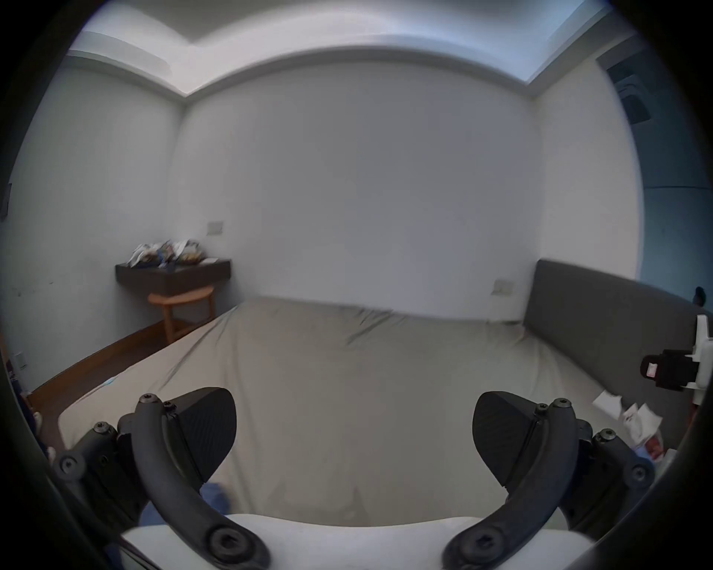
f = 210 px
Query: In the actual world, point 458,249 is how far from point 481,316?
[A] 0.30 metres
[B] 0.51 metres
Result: [B] 0.51 metres
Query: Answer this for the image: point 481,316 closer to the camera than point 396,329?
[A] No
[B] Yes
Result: [A] No
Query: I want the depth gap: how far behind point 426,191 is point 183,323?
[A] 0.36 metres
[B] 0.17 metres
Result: [A] 0.36 metres
